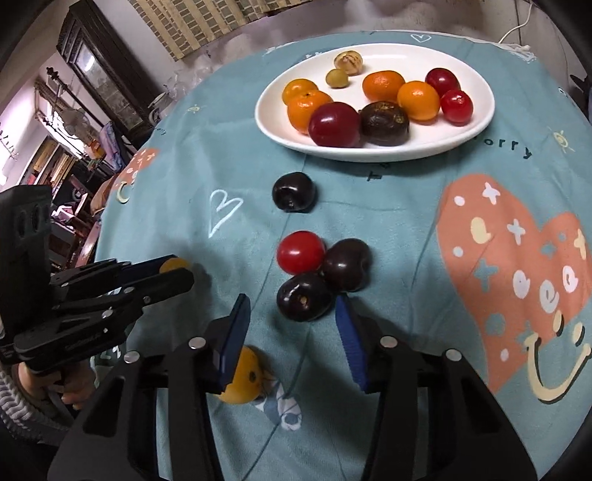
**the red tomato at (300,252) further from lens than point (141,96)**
No

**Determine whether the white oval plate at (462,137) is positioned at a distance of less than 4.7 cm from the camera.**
No

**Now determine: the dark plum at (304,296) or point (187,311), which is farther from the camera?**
Point (187,311)

